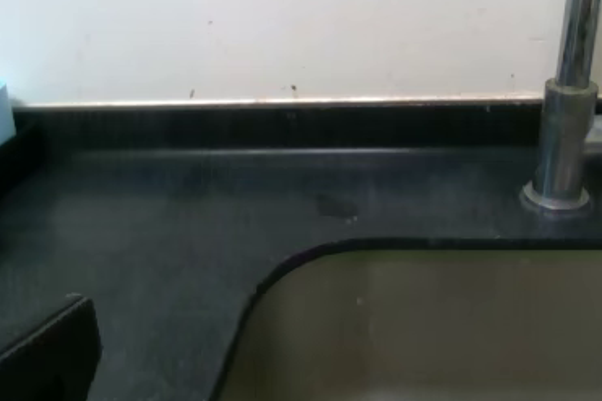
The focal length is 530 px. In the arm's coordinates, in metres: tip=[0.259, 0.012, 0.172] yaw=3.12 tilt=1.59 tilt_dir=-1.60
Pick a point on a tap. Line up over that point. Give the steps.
Tap: pixel (581, 31)
Going straight down, the gripper lands: below the image
Gap right in the image ~ 0.152 m
Gap up in the image ~ 0.303 m
Image right, in the arm's axes = (cos(yaw), sin(yaw)) = (cos(3.12), sin(3.12)) = (-1.000, 0.022)
Image up, in the arm's axes = (-sin(yaw), cos(yaw)) = (-0.022, -1.000)
Move = gap right * image right + gap up * image up = 0.152 * (-1.000, 0.022) + 0.303 * (-0.022, -1.000) = (-0.159, -0.300) m
Goal = tip + move = (0.259, 0.012) + (-0.159, -0.300) = (0.100, -0.288) m
Distance to move = sqrt((-0.159)**2 + (-0.300)**2) = 0.340 m
Lined up before moving (within 0.02 m)? 0.340 >= 0.02, so no
